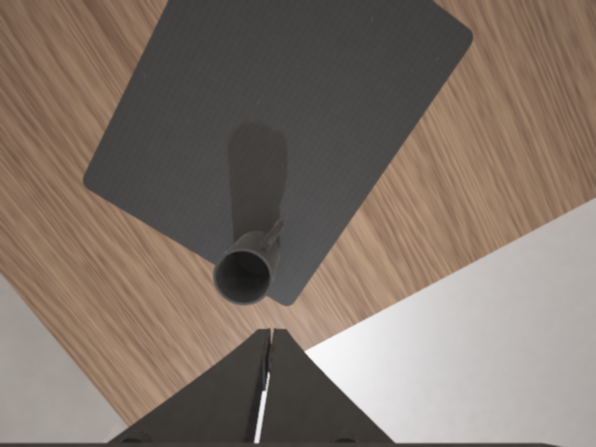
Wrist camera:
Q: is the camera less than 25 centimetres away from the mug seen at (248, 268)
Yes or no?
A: no
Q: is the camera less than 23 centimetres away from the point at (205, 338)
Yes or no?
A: no
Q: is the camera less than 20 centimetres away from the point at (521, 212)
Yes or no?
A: no
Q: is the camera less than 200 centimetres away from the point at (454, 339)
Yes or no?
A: yes
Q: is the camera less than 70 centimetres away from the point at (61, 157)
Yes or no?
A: yes
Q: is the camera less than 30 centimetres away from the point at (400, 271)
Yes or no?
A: no
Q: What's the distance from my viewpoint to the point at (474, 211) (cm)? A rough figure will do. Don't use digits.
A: thirty-five centimetres
